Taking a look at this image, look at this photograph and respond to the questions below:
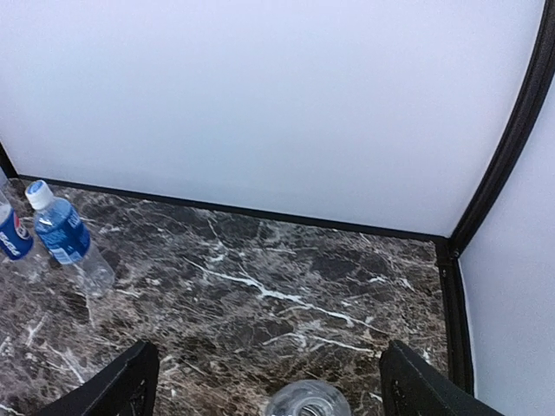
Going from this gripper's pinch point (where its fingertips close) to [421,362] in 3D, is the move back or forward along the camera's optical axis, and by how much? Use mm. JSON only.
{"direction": "back", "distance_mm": 20}

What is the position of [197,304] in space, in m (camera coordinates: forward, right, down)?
(0.407, -0.104, 0.139)

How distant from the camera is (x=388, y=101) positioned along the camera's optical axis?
0.372 metres

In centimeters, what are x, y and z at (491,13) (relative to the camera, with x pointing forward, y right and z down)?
(24.3, 27.9, -24.6)

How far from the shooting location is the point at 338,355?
1.148ft

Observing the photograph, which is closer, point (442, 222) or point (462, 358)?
point (462, 358)

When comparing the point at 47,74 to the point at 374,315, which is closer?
the point at 374,315

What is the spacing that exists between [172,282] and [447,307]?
440mm

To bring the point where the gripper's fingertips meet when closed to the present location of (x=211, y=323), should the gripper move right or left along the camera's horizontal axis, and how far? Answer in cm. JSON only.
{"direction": "left", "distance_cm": 8.1}

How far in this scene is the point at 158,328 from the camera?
0.379 meters

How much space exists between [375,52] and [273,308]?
0.373 m

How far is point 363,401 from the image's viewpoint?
0.303 m

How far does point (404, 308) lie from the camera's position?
39.3 centimetres

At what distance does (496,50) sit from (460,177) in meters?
0.214

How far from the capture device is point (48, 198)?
0.961 ft

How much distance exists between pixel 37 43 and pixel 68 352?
21.92 inches

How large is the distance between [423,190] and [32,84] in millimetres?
807

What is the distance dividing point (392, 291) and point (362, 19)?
0.385 metres

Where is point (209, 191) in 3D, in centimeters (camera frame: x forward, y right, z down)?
(56.2, -11.5, -3.4)

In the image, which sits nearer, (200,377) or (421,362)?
(421,362)

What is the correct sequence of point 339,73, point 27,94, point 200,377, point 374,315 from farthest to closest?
point 27,94, point 374,315, point 339,73, point 200,377

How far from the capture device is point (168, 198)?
0.589 metres

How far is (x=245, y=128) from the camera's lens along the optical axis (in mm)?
454

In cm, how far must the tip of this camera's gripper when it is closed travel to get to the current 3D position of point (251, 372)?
28.9

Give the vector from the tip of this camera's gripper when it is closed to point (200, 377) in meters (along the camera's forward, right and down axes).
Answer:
(0.237, -0.088, 0.163)

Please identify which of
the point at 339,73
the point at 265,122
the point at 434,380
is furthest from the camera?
the point at 265,122

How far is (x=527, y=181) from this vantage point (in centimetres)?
31.1
